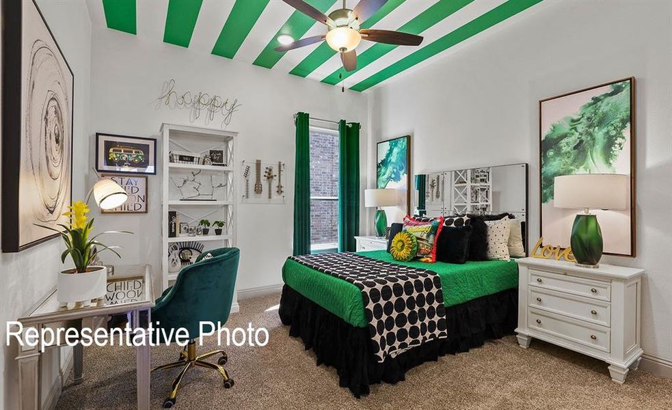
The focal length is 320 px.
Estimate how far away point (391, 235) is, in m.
3.586
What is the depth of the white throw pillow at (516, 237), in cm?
316.8
